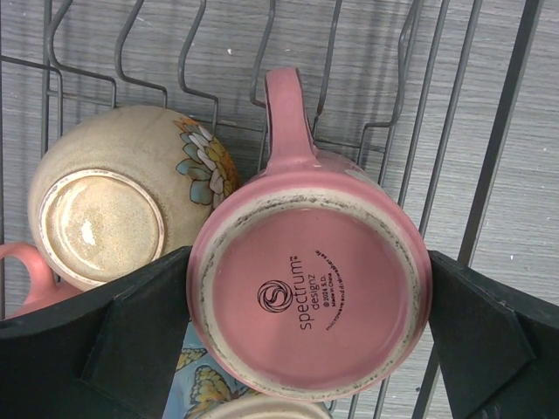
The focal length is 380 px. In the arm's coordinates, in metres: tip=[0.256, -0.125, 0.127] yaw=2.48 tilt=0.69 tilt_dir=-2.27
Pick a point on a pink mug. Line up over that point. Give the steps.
Pink mug: pixel (310, 285)
Where the gripper would land: (306, 256)
Offset right in the image ~ 0.001 m
Offset up in the image ~ -0.002 m
Image right, in the arm's axes = (cos(yaw), sin(yaw)) = (cos(2.48), sin(2.48)) = (-0.789, 0.614)
Image up, in the arm's axes = (-sin(yaw), cos(yaw)) = (-0.614, -0.789)
Move = offset right * image right + offset up * image up = 0.001 * (-0.789, 0.614) + (-0.002) * (-0.614, -0.789) = (0.000, 0.002) m
Target = tip + move = (0.256, -0.125) + (0.000, 0.002) = (0.256, -0.123) m
Length of the move = sqrt(0.000**2 + 0.002**2) = 0.002 m
Lined up already (within 0.02 m)? 0.002 < 0.02, so yes
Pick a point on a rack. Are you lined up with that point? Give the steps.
Rack: pixel (58, 95)
Where the gripper would land: (306, 256)
Offset right in the image ~ -0.158 m
Offset up in the image ~ 0.075 m
Image right, in the arm's axes = (cos(yaw), sin(yaw)) = (cos(2.48), sin(2.48)) = (-0.789, 0.614)
Image up, in the arm's axes = (-sin(yaw), cos(yaw)) = (-0.614, -0.789)
Move = offset right * image right + offset up * image up = -0.158 * (-0.789, 0.614) + 0.075 * (-0.614, -0.789) = (0.079, -0.156) m
Target = tip + move = (0.256, -0.125) + (0.079, -0.156) = (0.335, -0.281) m
Length of the move = sqrt(0.079**2 + (-0.156)**2) = 0.175 m
Lined up (within 0.02 m)? 0.175 >= 0.02, so no
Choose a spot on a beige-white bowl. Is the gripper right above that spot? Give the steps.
Beige-white bowl: pixel (135, 176)
Where the gripper would land: (306, 256)
Offset right in the image ~ -0.076 m
Offset up in the image ~ 0.029 m
Image right, in the arm's axes = (cos(yaw), sin(yaw)) = (cos(2.48), sin(2.48)) = (-0.789, 0.614)
Image up, in the arm's axes = (-sin(yaw), cos(yaw)) = (-0.614, -0.789)
Move = offset right * image right + offset up * image up = -0.076 * (-0.789, 0.614) + 0.029 * (-0.614, -0.789) = (0.042, -0.070) m
Target = tip + move = (0.256, -0.125) + (0.042, -0.070) = (0.298, -0.195) m
Length of the move = sqrt(0.042**2 + (-0.070)**2) = 0.082 m
Lined up (within 0.02 m)? 0.082 >= 0.02, so no
